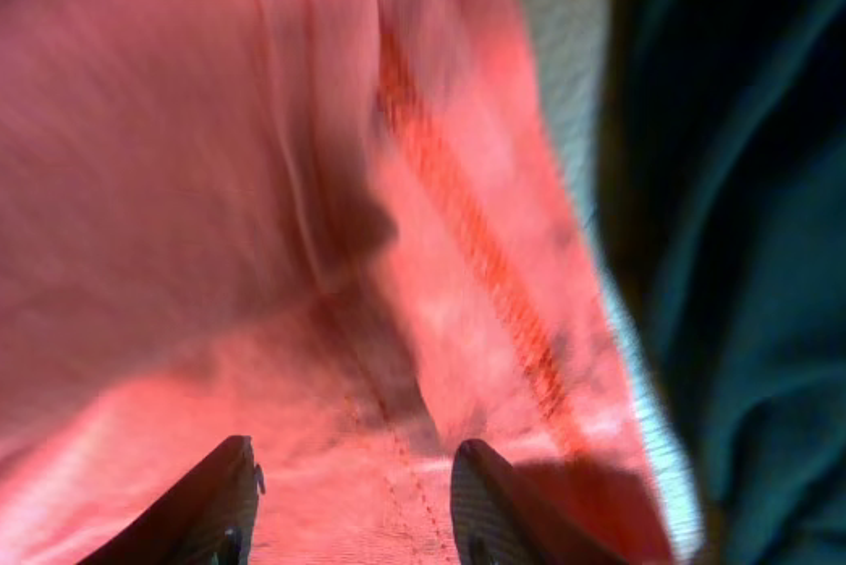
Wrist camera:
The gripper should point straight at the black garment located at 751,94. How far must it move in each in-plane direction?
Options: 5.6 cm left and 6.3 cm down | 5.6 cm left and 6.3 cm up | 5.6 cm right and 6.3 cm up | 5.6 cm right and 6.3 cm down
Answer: 5.6 cm right and 6.3 cm up
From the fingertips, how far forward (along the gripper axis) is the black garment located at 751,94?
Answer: 0.5 cm
